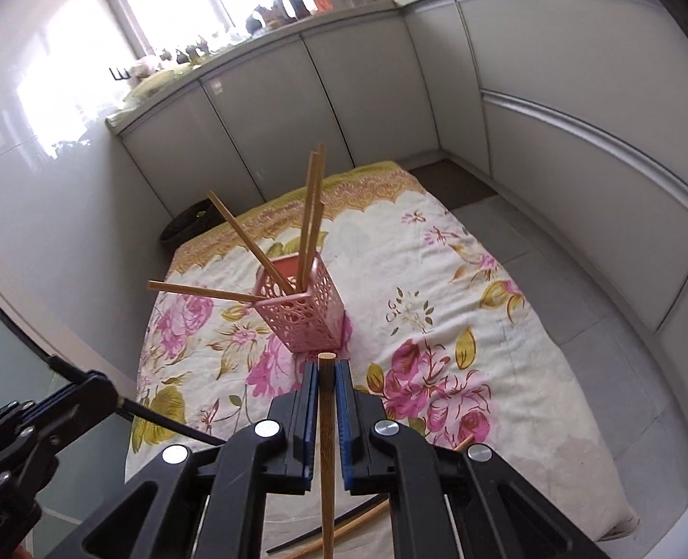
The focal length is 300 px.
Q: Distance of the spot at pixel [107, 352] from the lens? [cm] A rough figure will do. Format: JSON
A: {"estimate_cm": 56}
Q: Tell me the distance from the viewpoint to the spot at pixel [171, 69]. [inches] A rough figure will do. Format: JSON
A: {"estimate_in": 36}
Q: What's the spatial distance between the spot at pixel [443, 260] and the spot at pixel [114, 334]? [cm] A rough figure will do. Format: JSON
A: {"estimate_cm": 79}
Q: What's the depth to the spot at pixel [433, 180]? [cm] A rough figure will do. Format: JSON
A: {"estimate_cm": 118}
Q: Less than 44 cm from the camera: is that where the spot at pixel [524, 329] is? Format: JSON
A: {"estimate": true}
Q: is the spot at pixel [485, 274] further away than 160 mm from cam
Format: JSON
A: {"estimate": true}
